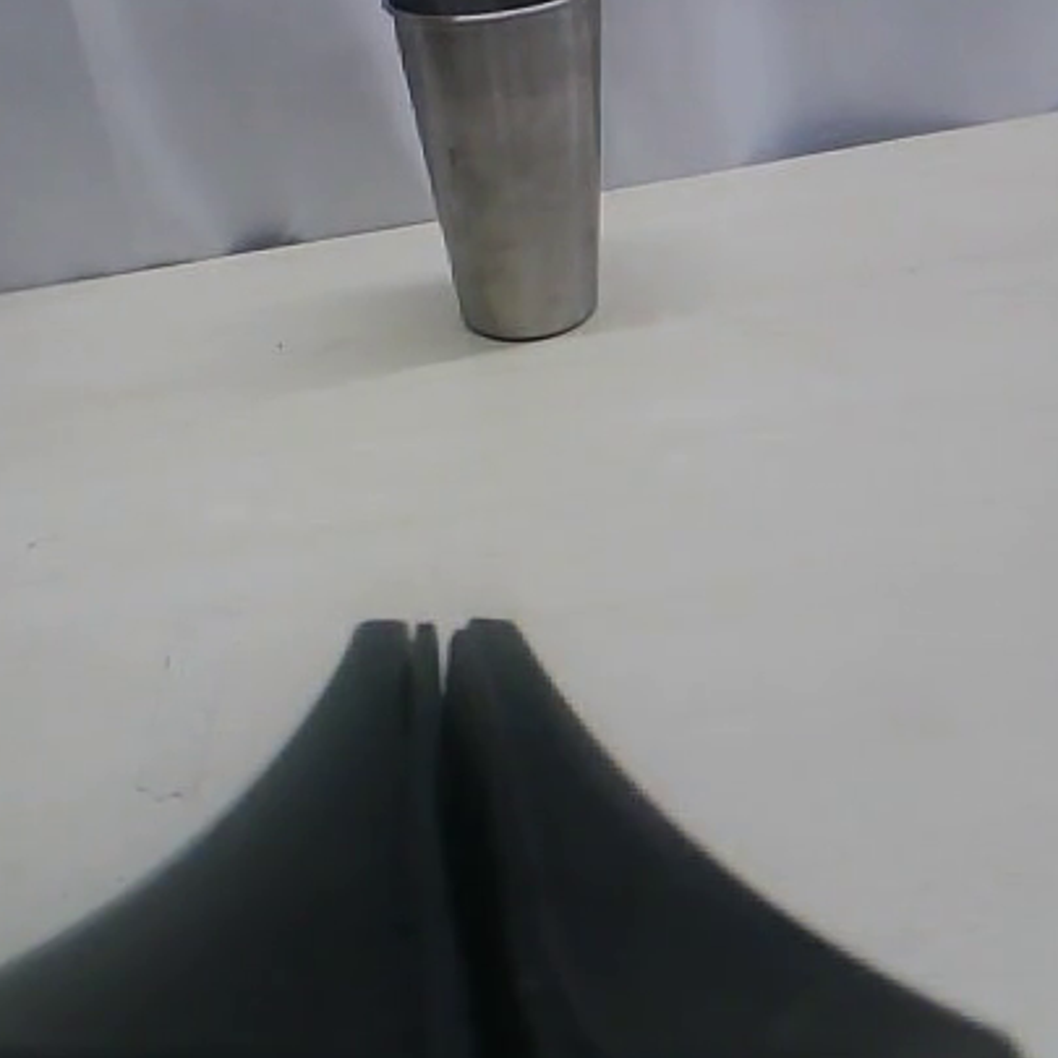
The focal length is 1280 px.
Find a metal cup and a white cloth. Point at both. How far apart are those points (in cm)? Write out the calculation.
Metal cup: at (513, 147), depth ≈ 50.6 cm
White cloth: at (95, 43), depth ≈ 61.8 cm
Difference across the image ≈ 20.8 cm
Depth difference = 61.8 - 50.6 = 11.2 cm
Straight-line distance = √(difference across the image² + depth difference²) = √(20.8² + 11.2²) = 23.6 cm
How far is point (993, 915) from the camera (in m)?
0.297
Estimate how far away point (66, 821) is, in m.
0.360
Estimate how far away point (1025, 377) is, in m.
0.473
